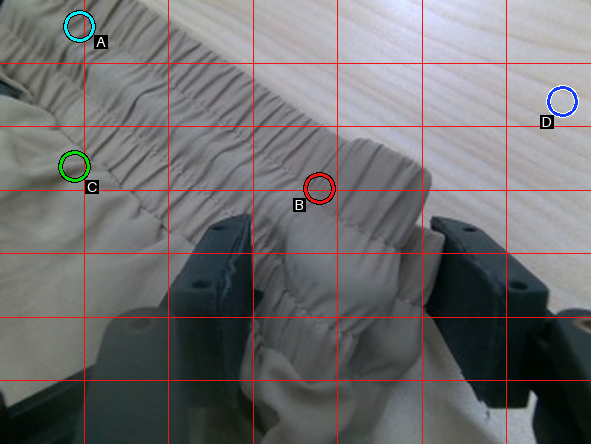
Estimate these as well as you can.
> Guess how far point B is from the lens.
0.105 metres
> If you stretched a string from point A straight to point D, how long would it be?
0.180 metres
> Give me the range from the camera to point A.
0.165 metres
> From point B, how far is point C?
0.087 metres
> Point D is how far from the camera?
0.141 metres
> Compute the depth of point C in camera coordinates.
0.140 metres
